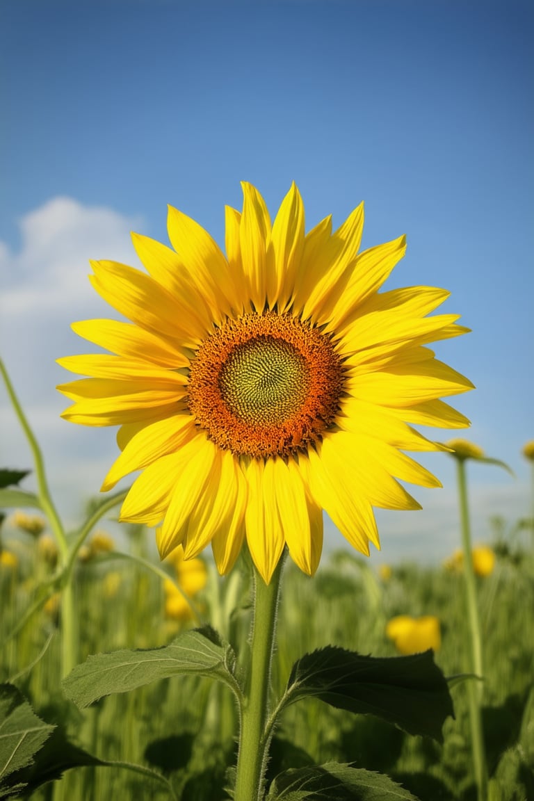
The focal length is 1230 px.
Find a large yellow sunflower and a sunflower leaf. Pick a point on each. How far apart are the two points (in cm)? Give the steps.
Large yellow sunflower: at (263, 382), depth ≈ 63.3 cm
Sunflower leaf: at (151, 667), depth ≈ 54.3 cm
Difference across the image ≈ 13.6 cm
Depth difference = 63.3 - 54.3 = 9.0 cm
Distance = √(difference across the image² + depth difference²) = √(13.6² + 9.0²) = 16.3 cm
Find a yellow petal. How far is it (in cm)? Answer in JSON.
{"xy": [120, 370], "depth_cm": 60.1}
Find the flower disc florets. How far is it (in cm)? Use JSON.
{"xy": [265, 385], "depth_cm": 63.2}
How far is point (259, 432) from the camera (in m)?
0.617
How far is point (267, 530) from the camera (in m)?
0.576
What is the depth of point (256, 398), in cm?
62.9
